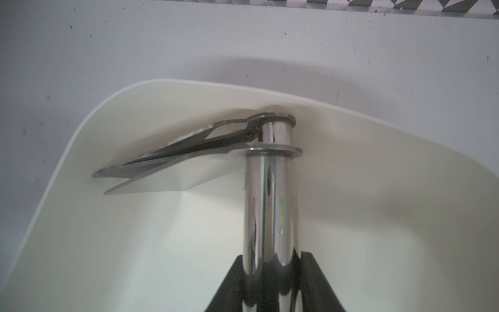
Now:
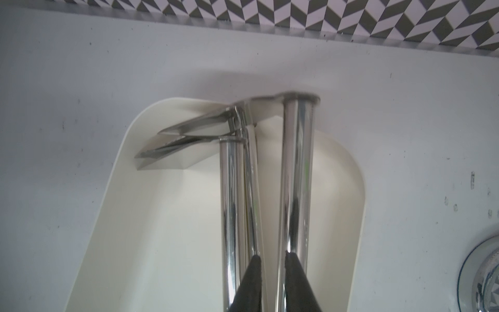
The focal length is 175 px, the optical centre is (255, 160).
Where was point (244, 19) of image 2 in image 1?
out of view
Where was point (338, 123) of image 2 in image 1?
[411, 129]
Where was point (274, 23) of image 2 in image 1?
out of view
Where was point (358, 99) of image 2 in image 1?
[440, 94]
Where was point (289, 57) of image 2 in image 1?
[331, 38]
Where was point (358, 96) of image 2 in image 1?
[438, 89]
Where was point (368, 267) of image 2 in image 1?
out of view
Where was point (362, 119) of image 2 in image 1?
[448, 123]
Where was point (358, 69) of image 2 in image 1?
[434, 52]
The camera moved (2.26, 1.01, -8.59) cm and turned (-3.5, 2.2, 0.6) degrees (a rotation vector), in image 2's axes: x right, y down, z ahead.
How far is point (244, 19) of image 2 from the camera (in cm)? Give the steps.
Same point in image 1: out of view, so can't triangulate
Depth ≈ 27.7 cm
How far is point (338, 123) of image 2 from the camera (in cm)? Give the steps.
Same point in image 1: (411, 129)
Lens distortion: small
With the camera's turn undone = (411, 129) rotated by (3.5, -2.2, -0.6) degrees = (401, 117)
Parallax in x = 401 - 338 = 63 px
Pixels from centre = 401 - 255 = 146 px
Depth = (focal length * move right - pixels from centre * move ahead) / parallax = (175 * 2.26 - 146 * (-8.59)) / 63 = (395.5 - (-1254.14)) / 63 = 1649.64 / 63 = 26.2 cm
